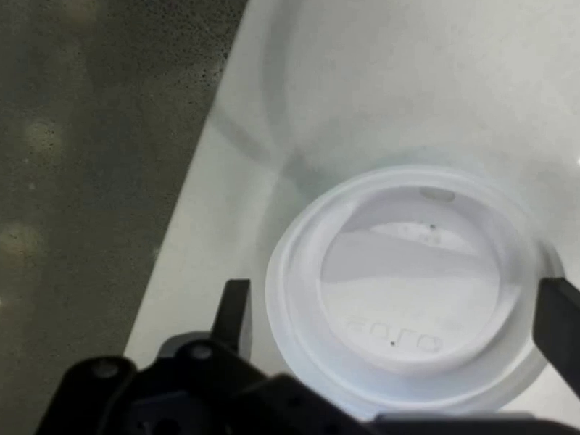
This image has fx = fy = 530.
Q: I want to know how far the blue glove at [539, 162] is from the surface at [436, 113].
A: can't see any blue glove
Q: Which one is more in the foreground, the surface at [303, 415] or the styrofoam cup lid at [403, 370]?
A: the surface at [303, 415]
